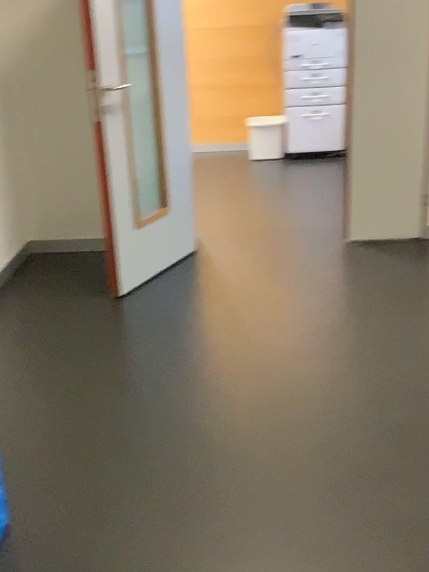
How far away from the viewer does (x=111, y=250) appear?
437 centimetres

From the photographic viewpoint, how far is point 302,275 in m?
4.70

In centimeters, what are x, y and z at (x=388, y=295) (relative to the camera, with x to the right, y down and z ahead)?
(85, 5, 428)

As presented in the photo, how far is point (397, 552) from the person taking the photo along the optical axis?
2.32 meters

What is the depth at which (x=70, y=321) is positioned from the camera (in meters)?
4.19

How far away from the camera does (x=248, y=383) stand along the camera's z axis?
11.2ft

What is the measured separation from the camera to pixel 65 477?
9.18ft

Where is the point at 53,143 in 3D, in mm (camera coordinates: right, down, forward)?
(-912, -806, 5066)

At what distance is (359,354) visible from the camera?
3613 millimetres

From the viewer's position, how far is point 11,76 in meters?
5.00

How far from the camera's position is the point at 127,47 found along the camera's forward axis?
15.0ft

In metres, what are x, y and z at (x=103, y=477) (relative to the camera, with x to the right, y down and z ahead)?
(-0.36, 0.62, 2.79)
